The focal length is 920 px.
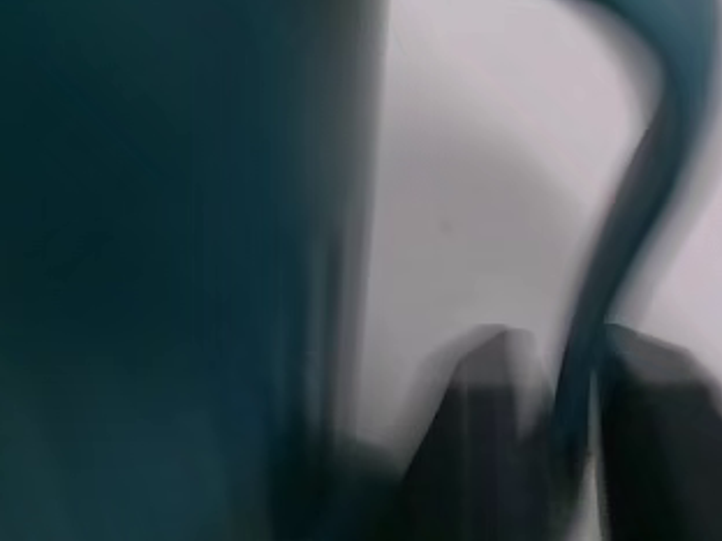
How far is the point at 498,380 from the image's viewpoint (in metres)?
0.076

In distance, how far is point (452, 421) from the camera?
0.235 ft

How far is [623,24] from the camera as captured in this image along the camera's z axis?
6.0cm

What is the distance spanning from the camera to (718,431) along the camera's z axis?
0.069m

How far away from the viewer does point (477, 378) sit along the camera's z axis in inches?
3.00

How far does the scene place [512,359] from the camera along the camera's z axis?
0.261 feet
